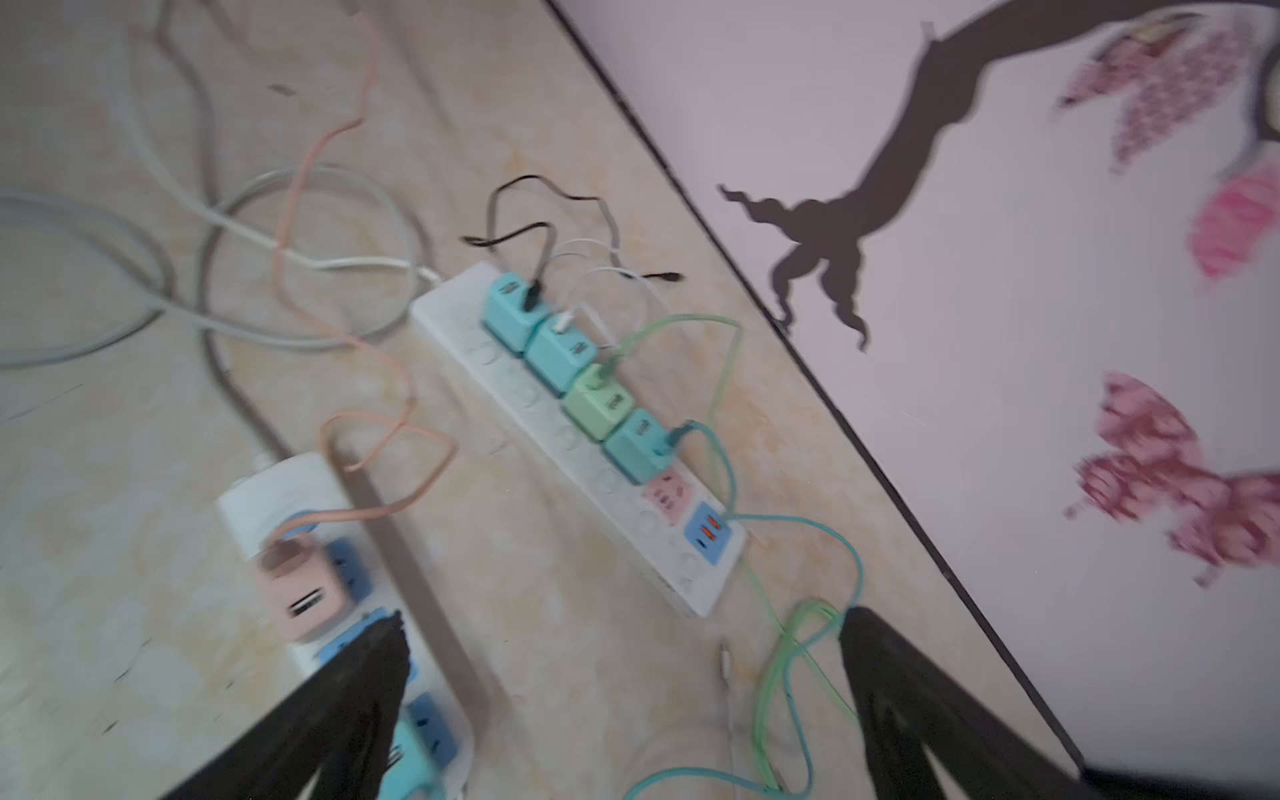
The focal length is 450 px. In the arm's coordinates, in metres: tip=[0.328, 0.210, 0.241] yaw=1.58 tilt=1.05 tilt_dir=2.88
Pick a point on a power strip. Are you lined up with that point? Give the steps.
Power strip: at (655, 515)
Where the gripper would land if lowered straight down: (458, 649)
Error right in the image ≈ 0.124 m
Error up in the image ≈ 0.081 m
Image right, in the arm's axes = (cos(yaw), sin(yaw)) = (cos(1.58), sin(1.58)) = (-0.009, 1.000)
Image up, in the arm's axes = (-sin(yaw), cos(yaw)) = (-1.000, -0.009)
Move = error right × image right + error up × image up = 0.124 × (-0.009, 1.000) + 0.081 × (-1.000, -0.009) = (-0.082, 0.123) m
New position = tip + move = (0.328, 0.210) + (-0.082, 0.123) = (0.246, 0.333) m
Distance to move = √((-0.082)² + 0.123²) = 0.148 m
Lined up (within 0.02 m)? 0.148 ≥ 0.02, so no
